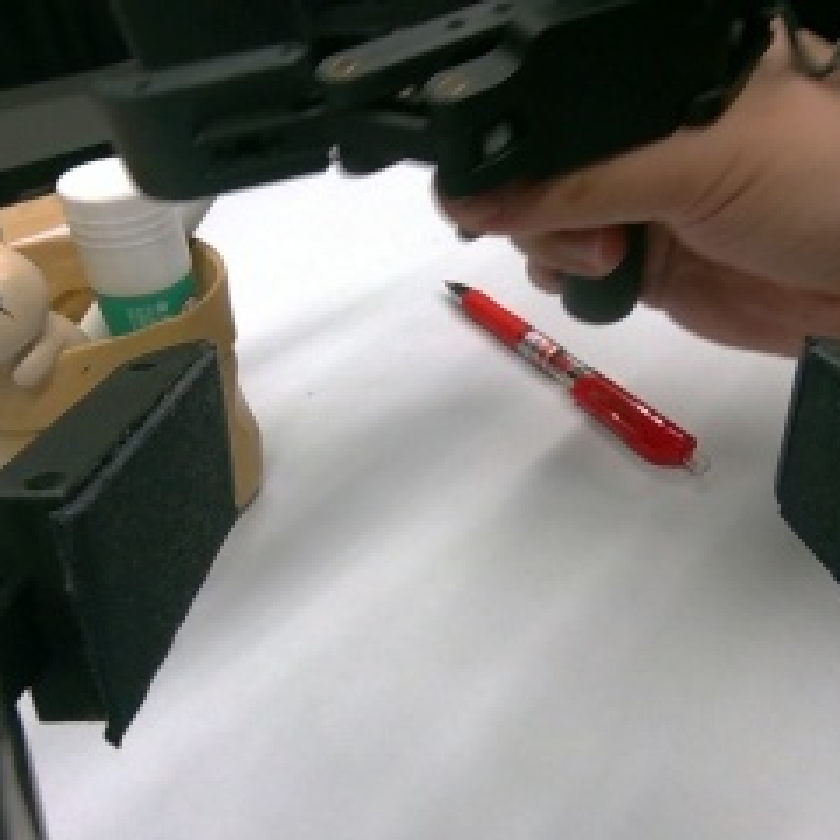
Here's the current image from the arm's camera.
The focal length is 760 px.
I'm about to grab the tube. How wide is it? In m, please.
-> 0.025 m
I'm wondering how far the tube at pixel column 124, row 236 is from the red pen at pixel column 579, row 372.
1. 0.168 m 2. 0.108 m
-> 1
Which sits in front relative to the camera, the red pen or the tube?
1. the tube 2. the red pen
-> 1
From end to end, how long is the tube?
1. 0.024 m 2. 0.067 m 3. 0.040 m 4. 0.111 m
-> 3
